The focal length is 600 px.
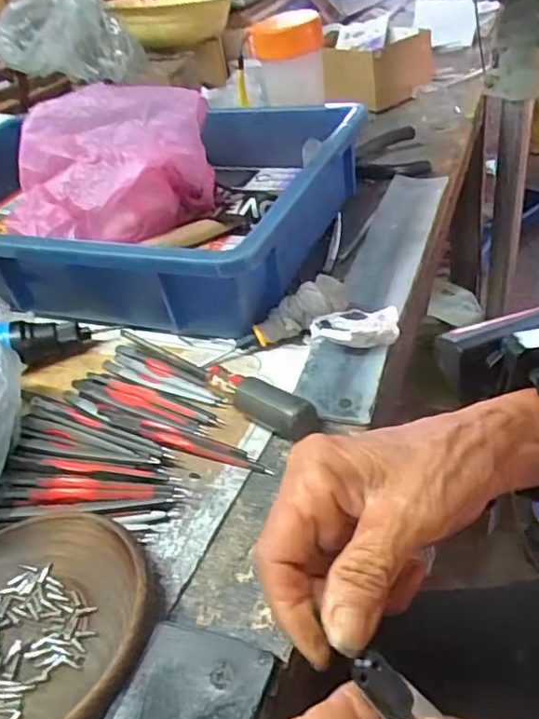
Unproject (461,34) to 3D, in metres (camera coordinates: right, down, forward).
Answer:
(0.316, -0.533, 0.989)

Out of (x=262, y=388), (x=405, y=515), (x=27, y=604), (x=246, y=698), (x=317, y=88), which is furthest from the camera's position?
(x=317, y=88)

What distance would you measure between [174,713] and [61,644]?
6.5 centimetres

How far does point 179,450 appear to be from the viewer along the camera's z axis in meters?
0.353

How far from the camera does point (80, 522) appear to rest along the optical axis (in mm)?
307

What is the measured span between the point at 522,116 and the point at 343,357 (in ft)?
1.631

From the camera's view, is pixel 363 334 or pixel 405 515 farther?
pixel 363 334

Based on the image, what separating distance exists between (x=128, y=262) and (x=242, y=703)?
0.901 ft

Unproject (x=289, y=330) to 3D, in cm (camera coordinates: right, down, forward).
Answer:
(1.4, -2.0, 40.9)

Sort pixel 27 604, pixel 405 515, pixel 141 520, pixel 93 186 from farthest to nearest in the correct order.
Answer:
1. pixel 93 186
2. pixel 141 520
3. pixel 27 604
4. pixel 405 515

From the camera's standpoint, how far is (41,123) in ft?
1.762

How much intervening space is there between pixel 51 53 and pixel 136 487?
653 millimetres

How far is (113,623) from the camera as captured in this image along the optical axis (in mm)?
266

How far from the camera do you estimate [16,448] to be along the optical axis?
1.221 feet

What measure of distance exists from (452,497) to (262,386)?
0.166m

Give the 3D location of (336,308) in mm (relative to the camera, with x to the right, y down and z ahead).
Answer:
(45, -34, 405)

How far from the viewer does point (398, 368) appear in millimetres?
456

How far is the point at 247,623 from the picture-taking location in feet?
0.879

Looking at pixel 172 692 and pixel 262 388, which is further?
pixel 262 388

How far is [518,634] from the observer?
1.139 feet

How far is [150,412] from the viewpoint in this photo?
0.379 meters

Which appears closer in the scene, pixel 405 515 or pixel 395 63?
pixel 405 515

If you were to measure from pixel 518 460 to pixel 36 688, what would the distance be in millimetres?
223
